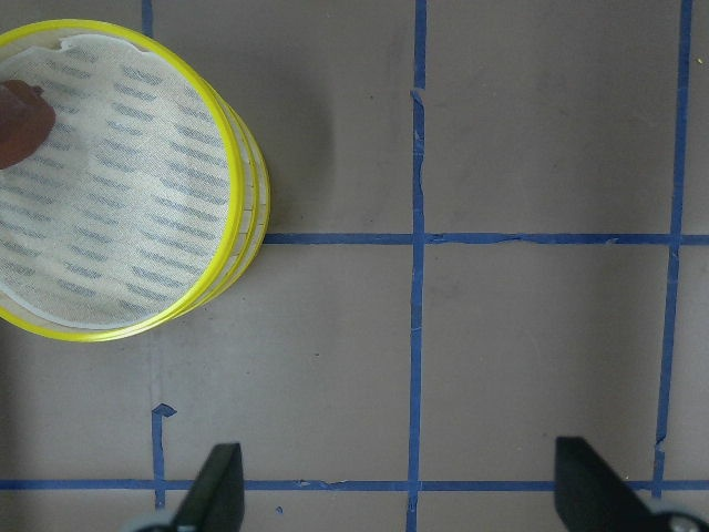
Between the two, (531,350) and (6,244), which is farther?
(531,350)

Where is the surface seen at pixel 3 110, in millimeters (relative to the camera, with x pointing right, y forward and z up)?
(-236, 342, 104)

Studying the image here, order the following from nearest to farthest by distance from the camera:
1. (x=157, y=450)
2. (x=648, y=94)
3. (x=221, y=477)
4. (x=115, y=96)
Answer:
(x=221, y=477) → (x=115, y=96) → (x=648, y=94) → (x=157, y=450)

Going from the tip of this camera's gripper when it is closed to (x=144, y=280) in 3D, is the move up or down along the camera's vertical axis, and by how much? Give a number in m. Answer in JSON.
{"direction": "up", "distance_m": 0.046}

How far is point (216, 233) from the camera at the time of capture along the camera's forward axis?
385mm

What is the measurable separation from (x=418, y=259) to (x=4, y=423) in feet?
1.389

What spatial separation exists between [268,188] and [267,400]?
0.198 m

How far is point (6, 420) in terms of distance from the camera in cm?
48.9

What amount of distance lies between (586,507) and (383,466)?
0.391m

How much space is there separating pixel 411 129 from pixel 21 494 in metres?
0.511

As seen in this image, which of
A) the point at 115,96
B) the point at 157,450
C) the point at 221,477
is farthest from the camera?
the point at 157,450

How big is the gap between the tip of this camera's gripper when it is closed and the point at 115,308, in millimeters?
301

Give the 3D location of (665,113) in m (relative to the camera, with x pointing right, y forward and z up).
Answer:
(0.276, 0.460, 0.137)

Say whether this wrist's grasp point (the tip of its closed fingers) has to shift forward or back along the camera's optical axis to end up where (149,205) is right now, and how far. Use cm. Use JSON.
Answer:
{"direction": "forward", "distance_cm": 22.5}

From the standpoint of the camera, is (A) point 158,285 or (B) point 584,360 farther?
(B) point 584,360

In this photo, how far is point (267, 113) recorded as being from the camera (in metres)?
0.461

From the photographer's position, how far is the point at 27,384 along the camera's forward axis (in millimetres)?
486

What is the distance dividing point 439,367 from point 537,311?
10.5cm

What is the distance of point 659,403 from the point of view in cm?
48.6

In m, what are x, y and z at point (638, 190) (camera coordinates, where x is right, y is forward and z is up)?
(0.255, 0.466, 0.069)

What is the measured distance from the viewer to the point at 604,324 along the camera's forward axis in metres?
0.479

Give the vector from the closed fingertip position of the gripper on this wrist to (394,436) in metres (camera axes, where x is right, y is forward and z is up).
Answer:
(0.024, 0.330, -0.104)

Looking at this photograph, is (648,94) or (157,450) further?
(157,450)

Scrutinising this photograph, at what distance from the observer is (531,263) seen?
474mm

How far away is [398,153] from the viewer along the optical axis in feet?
1.524

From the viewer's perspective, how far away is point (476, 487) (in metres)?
0.494

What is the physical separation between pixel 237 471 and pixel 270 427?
0.366 metres
